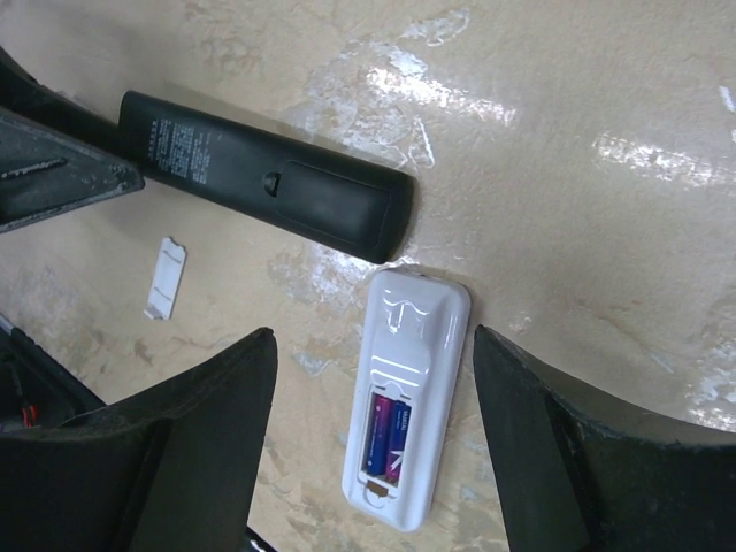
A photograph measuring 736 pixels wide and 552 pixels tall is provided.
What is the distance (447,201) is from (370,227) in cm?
3.8

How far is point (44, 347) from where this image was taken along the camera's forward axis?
42.1 centimetres

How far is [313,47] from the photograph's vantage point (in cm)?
23.7

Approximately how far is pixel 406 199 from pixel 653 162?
0.101 m

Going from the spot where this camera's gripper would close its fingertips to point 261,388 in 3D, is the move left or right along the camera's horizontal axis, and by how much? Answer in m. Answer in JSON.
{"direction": "left", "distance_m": 0.032}

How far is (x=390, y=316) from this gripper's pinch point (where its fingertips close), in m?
0.065

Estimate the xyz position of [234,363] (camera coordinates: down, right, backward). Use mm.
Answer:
(19, -34, -109)

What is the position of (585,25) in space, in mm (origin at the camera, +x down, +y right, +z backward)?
(-101, 82, -176)

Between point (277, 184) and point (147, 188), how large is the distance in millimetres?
136

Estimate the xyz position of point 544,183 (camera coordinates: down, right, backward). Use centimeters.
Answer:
(-4.2, 7.1, -19.1)

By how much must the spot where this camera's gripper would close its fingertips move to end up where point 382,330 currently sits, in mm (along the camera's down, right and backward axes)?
(5, 4, -67)

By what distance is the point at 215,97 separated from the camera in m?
0.274

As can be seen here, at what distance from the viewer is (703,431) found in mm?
72

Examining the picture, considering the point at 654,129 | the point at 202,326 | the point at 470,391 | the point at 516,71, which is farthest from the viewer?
the point at 202,326

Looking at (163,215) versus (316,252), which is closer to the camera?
(316,252)

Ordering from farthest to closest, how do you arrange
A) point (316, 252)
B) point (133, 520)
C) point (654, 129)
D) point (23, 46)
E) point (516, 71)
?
1. point (23, 46)
2. point (316, 252)
3. point (516, 71)
4. point (654, 129)
5. point (133, 520)

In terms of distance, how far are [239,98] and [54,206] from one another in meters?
0.115

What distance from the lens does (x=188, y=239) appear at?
304 mm

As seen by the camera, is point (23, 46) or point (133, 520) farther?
point (23, 46)

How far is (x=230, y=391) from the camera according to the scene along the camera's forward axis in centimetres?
10.4

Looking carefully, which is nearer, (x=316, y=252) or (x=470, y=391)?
(x=470, y=391)

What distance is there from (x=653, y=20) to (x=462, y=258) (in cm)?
11.6

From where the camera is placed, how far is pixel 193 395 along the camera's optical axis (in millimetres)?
90

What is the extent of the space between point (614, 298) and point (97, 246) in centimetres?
36.5

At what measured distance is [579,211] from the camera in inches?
7.33

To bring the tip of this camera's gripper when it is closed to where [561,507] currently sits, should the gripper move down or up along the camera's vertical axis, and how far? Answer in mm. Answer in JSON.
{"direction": "down", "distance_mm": 21}

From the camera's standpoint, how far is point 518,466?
0.100 meters
